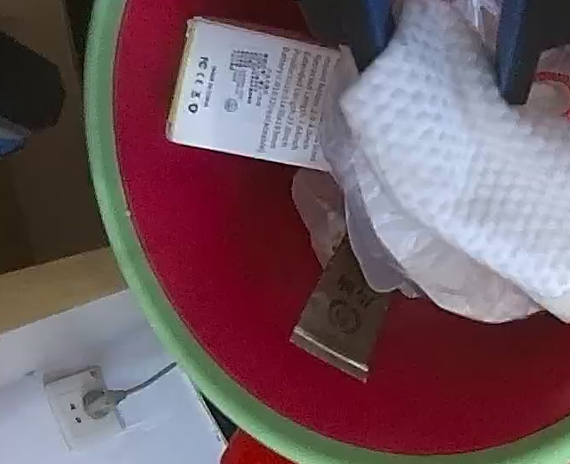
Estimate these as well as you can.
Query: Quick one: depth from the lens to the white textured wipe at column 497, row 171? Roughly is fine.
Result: 11cm
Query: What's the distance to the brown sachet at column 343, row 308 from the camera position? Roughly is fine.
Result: 25cm
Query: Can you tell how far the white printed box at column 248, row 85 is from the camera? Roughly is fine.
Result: 22cm
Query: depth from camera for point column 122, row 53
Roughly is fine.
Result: 21cm
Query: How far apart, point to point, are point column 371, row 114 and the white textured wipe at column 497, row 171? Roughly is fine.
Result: 3cm
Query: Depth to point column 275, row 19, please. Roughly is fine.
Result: 23cm
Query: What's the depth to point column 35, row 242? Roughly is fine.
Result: 64cm
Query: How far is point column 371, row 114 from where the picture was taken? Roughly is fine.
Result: 11cm
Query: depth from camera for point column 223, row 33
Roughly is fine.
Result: 21cm
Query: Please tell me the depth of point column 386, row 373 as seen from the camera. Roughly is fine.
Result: 23cm
